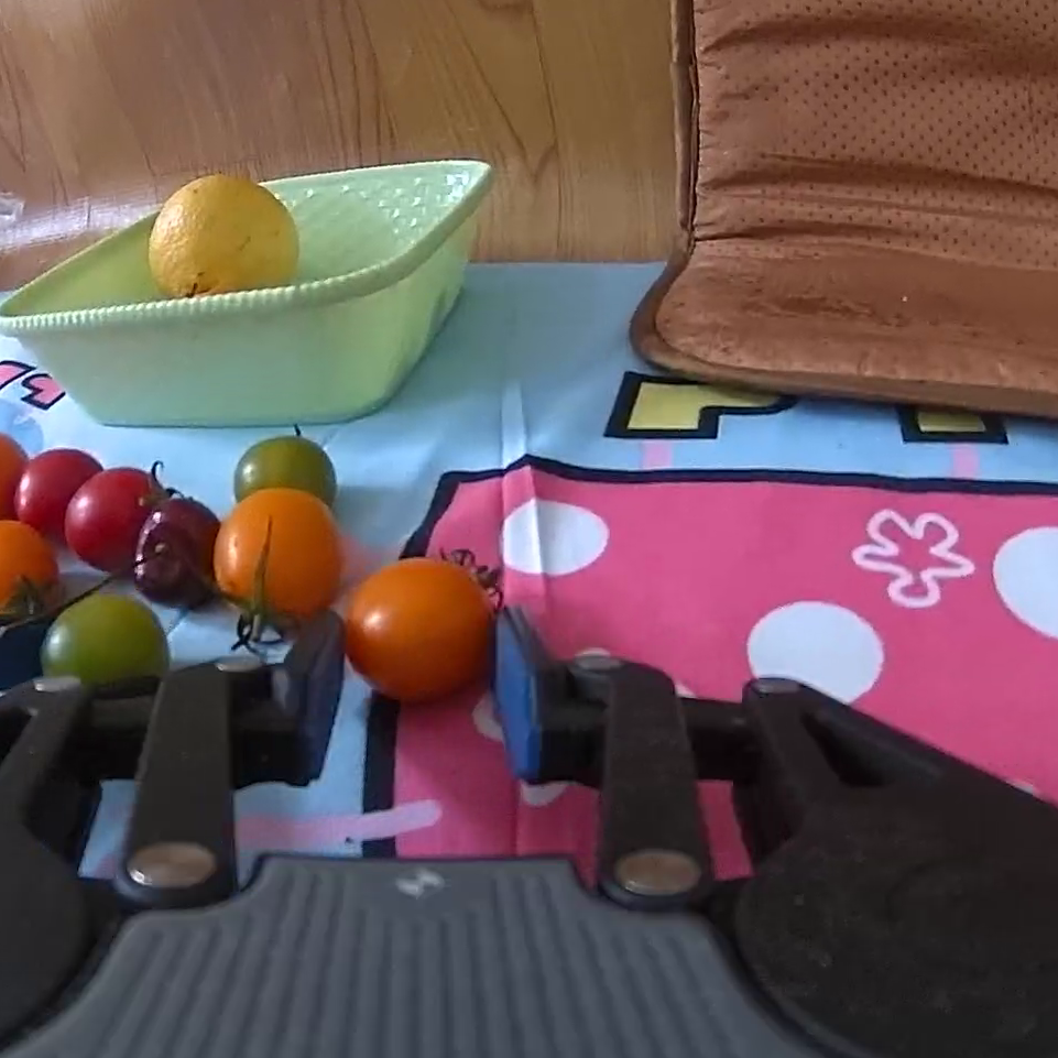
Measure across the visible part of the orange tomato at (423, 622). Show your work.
Real size ≈ 2.7 cm
Edge pixels: (418, 556), (431, 703)
Size in the image = √((431 - 418)² + (703 - 556)²) = 148 px
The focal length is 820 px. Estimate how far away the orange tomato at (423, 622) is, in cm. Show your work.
Depth = focal length · real size / size in the image = 820 · 2.7 / 148 = 15.0 cm
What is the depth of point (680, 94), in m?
0.331
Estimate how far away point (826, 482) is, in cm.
18.9
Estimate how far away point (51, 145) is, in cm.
50.8
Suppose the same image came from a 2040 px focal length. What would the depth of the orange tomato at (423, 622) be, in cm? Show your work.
Depth = focal length · real size / size in the image = 2040 · 2.7 / 148 = 37.2 cm
